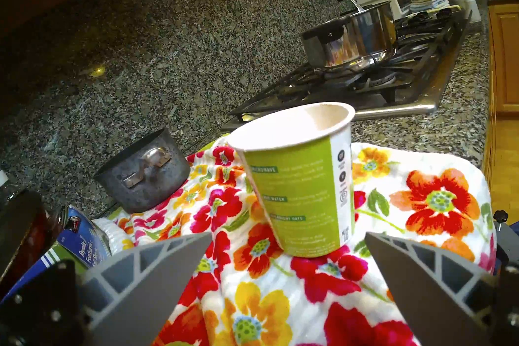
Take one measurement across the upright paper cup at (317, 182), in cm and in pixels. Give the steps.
Actual size: about 11.7 cm
Edge pixels: (283, 109), (346, 243)
Size in pixels = sqrt((346 - 283)^2 + (243 - 109)^2) = 148 px
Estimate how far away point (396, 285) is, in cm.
8.5
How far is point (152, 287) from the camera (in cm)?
7.4
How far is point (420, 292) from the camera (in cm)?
7.1
